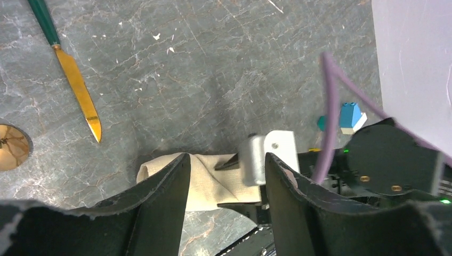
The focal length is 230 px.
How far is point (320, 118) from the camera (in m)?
0.513
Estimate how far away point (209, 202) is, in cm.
34.4
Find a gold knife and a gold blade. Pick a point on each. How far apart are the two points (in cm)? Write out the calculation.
Gold knife: at (55, 45), depth ~ 24.9 cm
Gold blade: at (68, 63), depth ~ 26.0 cm
Difference across the image ~ 1.9 cm
Depth difference = 26.0 - 24.9 = 1.1 cm
Distance = sqrt(difference across the image**2 + depth difference**2) = sqrt(1.9**2 + 1.1**2) = 2.2 cm
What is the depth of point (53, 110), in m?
0.256
